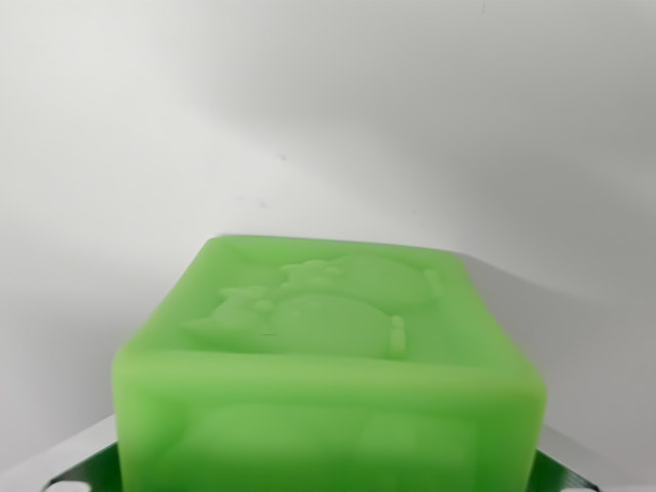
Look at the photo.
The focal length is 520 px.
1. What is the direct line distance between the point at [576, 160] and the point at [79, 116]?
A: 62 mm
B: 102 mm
B: 102 mm
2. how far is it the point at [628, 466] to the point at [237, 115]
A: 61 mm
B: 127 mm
B: 127 mm
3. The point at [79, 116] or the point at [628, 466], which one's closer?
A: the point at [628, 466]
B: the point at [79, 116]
B: the point at [79, 116]
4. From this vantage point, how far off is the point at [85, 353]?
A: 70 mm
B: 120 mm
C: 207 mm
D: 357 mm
B: 120 mm
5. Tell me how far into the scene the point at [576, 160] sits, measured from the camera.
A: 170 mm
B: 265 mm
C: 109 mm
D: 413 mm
C: 109 mm
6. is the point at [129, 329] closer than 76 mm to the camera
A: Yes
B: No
B: No
